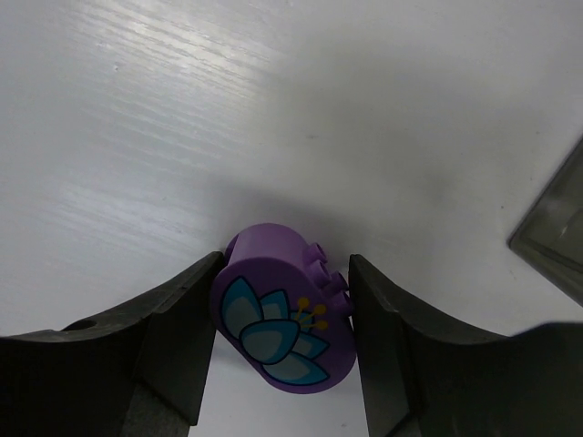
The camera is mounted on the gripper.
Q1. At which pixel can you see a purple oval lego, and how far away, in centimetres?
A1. (284,330), 12.5 cm

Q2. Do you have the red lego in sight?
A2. nope

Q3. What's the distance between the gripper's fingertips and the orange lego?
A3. can't see any orange lego

